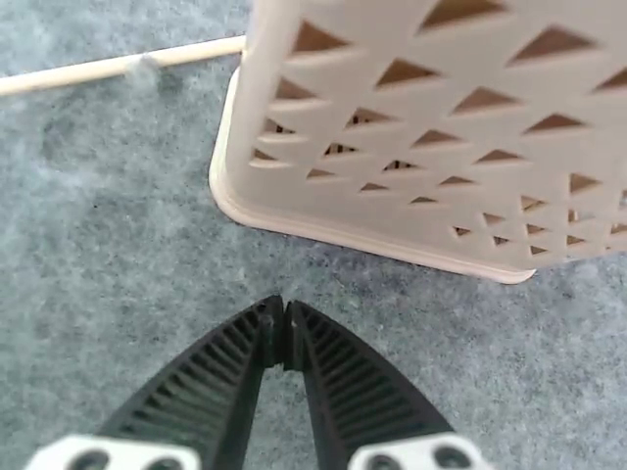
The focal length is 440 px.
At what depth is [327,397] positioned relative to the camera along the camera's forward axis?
92 millimetres

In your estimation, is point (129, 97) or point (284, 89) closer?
point (284, 89)

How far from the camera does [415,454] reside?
74 mm

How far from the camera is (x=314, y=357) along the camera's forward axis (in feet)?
0.348

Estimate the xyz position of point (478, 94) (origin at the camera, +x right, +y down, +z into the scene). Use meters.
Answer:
(0.029, -0.026, 0.083)

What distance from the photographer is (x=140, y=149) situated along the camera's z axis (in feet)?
0.512

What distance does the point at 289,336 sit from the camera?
4.87 inches

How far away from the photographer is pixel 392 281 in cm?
16.9

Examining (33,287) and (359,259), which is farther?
(359,259)

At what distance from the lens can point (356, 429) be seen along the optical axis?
8.3 cm

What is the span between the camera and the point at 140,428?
8.0 cm

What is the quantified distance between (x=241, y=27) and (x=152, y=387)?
0.476ft

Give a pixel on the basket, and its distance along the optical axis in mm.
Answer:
[441, 147], 98 mm

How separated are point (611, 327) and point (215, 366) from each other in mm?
175

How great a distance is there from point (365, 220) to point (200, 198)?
59mm

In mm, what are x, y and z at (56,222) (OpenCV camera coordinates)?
(-86, -4, 143)

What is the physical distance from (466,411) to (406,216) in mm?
80
